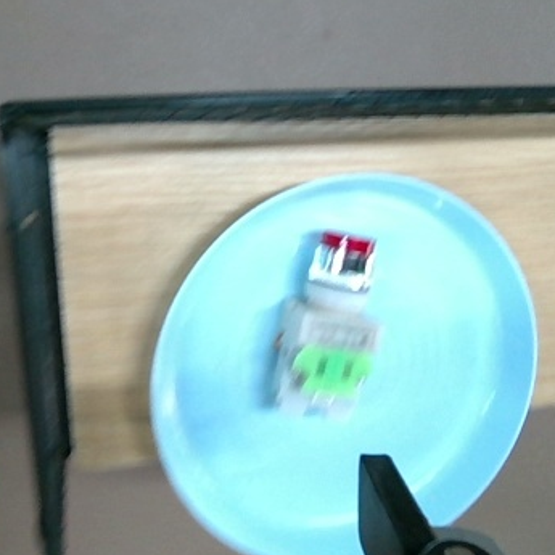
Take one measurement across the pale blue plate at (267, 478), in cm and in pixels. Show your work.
Real size ≈ 18.9 cm
Edge pixels: (161, 459), (523, 278)
Size in the image = √((523 - 161)² + (459 - 278)²) = 405 px
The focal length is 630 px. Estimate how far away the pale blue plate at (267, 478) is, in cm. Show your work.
Distance from the camera = focal length × real size / size in the image = 630 × 18.9 / 405 = 29.4 cm
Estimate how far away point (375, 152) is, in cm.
28.9
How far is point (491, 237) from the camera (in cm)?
29.0
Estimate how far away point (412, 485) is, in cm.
31.3
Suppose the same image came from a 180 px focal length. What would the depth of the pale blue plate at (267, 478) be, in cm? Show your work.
Distance from the camera = focal length × real size / size in the image = 180 × 18.9 / 405 = 8.4 cm
